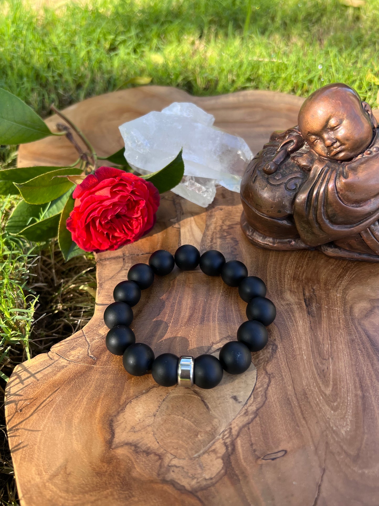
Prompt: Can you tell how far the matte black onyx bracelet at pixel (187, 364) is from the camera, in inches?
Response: about 10.7 in

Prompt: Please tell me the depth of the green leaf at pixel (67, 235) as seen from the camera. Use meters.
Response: about 0.328 m

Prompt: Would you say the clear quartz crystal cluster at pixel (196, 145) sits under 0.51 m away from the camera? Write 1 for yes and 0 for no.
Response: 1

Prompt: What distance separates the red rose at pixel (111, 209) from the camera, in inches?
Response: about 11.9 in

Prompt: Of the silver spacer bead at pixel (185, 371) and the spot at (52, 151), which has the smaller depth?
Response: the silver spacer bead at pixel (185, 371)

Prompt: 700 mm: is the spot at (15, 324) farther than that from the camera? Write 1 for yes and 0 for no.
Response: 0

